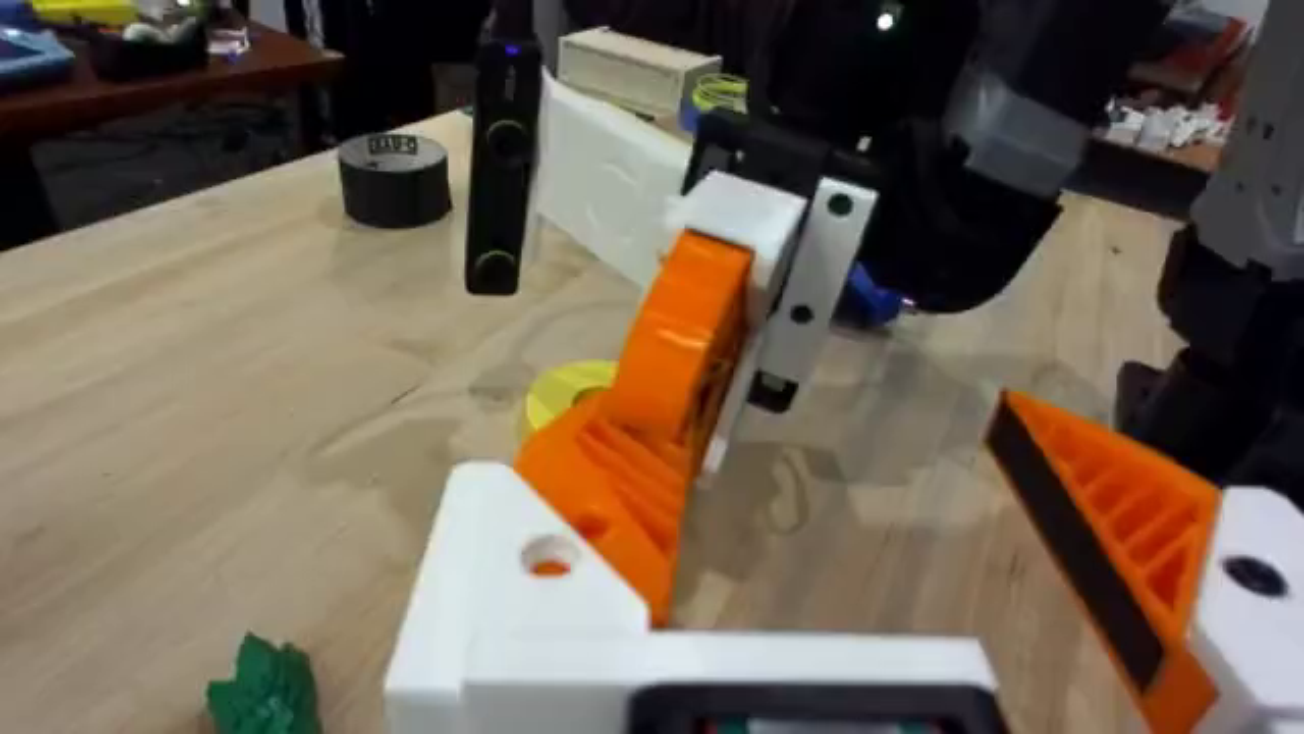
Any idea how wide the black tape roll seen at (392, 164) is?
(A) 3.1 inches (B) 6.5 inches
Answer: A
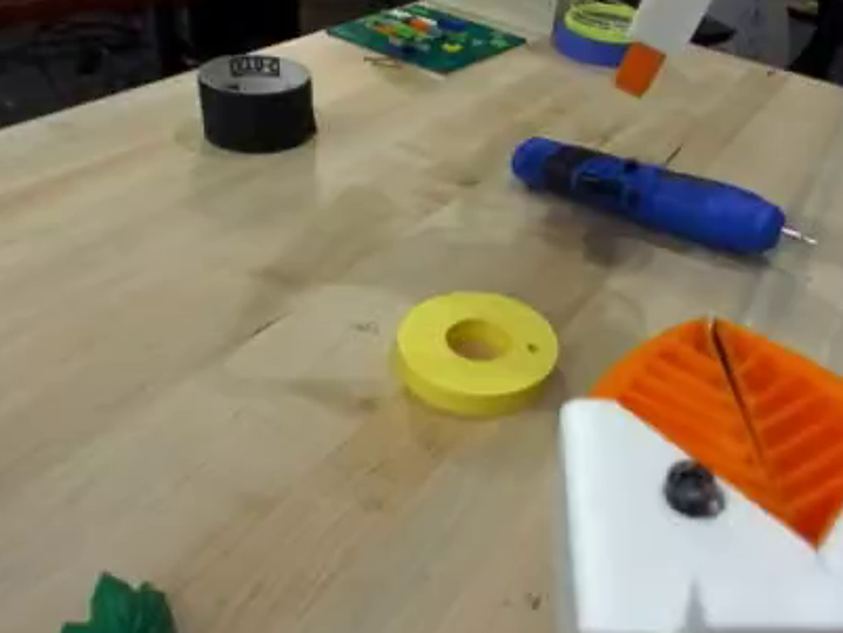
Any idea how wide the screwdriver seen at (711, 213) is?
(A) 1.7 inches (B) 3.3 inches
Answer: A
